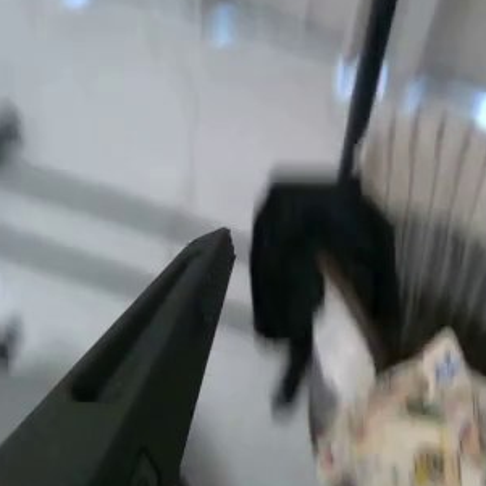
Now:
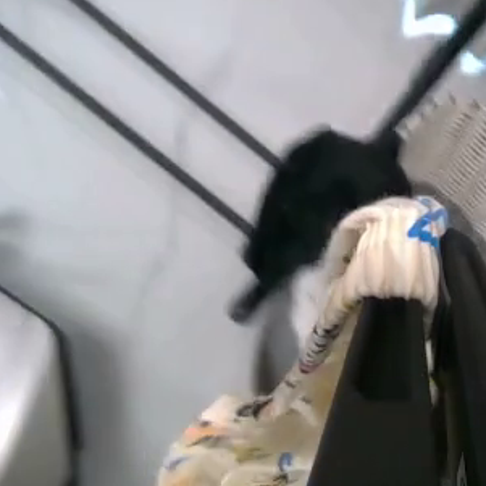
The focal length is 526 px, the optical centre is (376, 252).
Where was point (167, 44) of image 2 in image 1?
[133, 185]
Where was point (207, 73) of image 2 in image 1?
[177, 196]
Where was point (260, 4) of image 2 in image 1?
[204, 120]
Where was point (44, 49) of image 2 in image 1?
[26, 230]
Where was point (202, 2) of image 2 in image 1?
[152, 138]
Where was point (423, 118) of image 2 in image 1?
[371, 145]
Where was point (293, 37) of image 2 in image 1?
[243, 137]
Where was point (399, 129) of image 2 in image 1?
[354, 159]
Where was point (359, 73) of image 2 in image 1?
[314, 143]
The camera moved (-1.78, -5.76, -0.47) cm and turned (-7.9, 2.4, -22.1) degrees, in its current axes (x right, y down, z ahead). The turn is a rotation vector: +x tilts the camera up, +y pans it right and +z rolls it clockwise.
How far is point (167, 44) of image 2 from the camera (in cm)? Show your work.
Match in image 1: (133, 185)
Lens distortion: small
Corrected for the turn = (133, 185) rotated by (7.9, -2.4, 22.1) degrees = (156, 12)
Disparity in y = 12 - 44 = -32 px
Pixels from centre = 12 - 252 = -240 px
Depth = (focal length * move down - pixels from centre * move ahead) / disparity = (526 * (-5.76) - (-240) * (-0.47)) / (-32) = (-3029.76 - 112.8) / (-32) = -3142.56 / (-32) = 98.2 cm
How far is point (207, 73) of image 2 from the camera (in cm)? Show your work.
Match in image 1: (177, 196)
Lens distortion: small
Corrected for the turn = (177, 196) rotated by (7.9, -2.4, 22.1) degrees = (197, 42)
Disparity in y = 42 - 73 = -31 px
Pixels from centre = 42 - 252 = -210 px
Depth = (focal length * move down - pixels from centre * move ahead) / disparity = (526 * (-5.76) - (-210) * (-0.47)) / (-31) = (-3029.76 - 98.7) / (-31) = -3128.46 / (-31) = 100.9 cm
